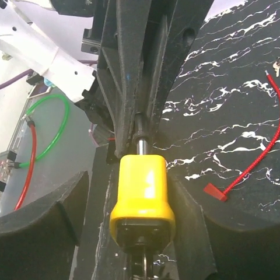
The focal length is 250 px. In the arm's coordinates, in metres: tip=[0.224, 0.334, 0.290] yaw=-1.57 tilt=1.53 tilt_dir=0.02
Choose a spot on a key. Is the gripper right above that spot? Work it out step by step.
Key: pixel (143, 265)
Spot straight below the gripper: (237, 261)
Error right in the picture ≈ 0.011 m (measured in the arm's xy plane; from this camera angle, the point appears left of the landing spot)
Error up in the picture ≈ -0.052 m
Picture right, in the arm's axes = (cos(yaw), sin(yaw)) = (cos(-1.57), sin(-1.57)) = (0.001, -1.000)
Picture up, in the arm's axes = (-sin(yaw), cos(yaw)) = (1.000, 0.001)
Move = error right · picture right + error up · picture up = 0.011 · (0.001, -1.000) + (-0.052) · (1.000, 0.001) = (-0.052, -0.011) m
New position = tip + move = (0.224, 0.334) + (-0.052, -0.011) = (0.172, 0.323) m
Distance to move = √((-0.052)² + (-0.011)²) = 0.053 m
Lined up (within 0.02 m)? 0.053 ≥ 0.02, so no
